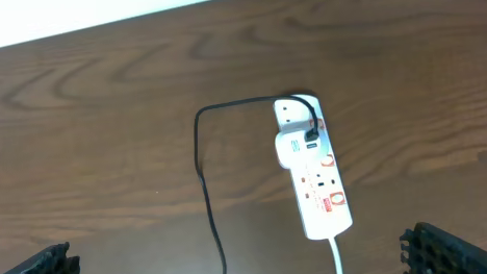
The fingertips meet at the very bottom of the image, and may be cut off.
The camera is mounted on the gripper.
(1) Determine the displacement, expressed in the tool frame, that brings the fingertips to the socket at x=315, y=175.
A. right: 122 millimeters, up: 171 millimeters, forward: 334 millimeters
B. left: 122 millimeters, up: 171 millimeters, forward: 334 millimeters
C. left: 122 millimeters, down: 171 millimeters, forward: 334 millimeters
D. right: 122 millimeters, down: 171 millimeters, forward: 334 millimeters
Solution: D
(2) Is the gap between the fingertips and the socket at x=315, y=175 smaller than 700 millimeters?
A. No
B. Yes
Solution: B
